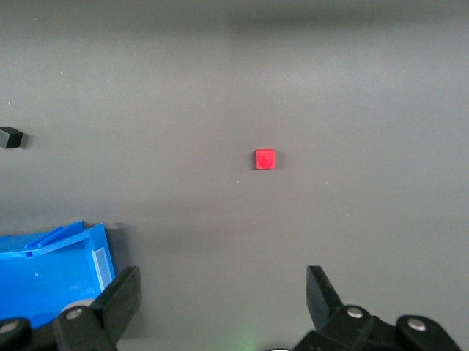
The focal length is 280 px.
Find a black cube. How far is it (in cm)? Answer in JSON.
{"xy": [11, 136], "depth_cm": 58.7}
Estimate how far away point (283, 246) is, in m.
0.64
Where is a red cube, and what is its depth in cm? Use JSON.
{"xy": [265, 158], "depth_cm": 57.7}
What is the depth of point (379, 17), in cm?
53.6
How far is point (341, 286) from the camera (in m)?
0.66
